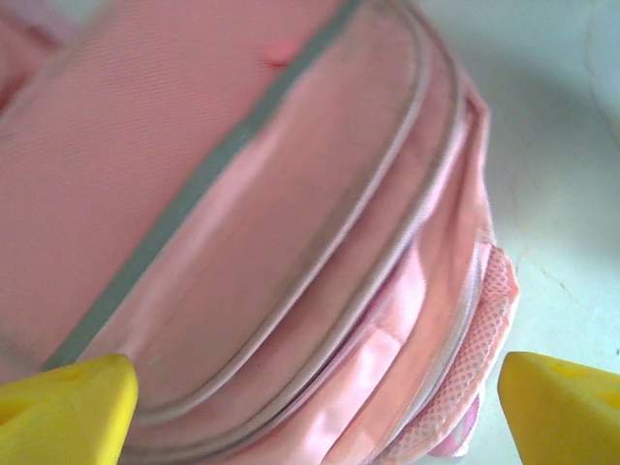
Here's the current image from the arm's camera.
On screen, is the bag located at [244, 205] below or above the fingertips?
Above.

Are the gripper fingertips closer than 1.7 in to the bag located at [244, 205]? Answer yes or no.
No.

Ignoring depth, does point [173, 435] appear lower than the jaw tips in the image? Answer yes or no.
Yes.

